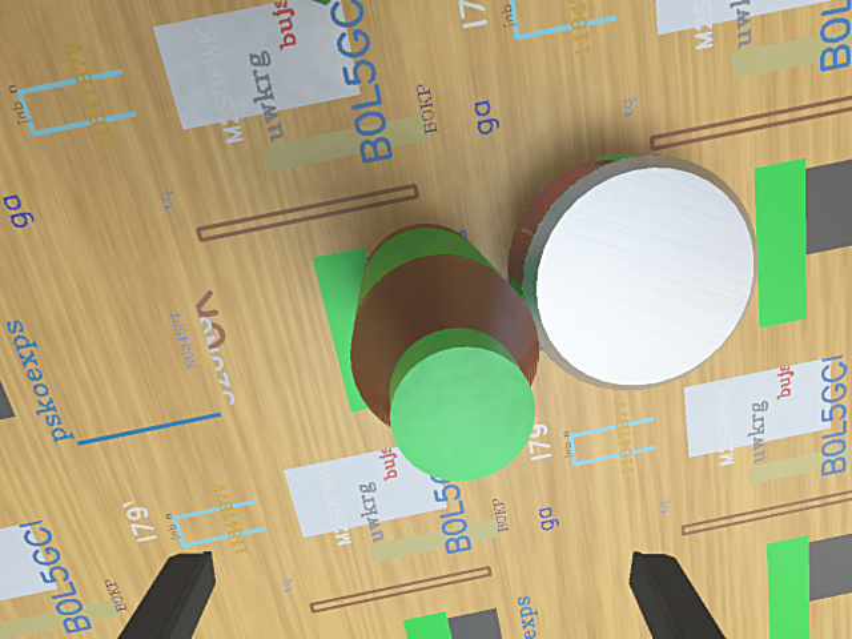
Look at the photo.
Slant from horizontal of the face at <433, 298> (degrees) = 63
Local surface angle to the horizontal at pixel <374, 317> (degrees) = 63
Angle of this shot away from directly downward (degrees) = 16
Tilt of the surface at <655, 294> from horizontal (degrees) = 0
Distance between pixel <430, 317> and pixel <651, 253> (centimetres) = 10.4
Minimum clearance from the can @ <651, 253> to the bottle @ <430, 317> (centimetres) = 0.8
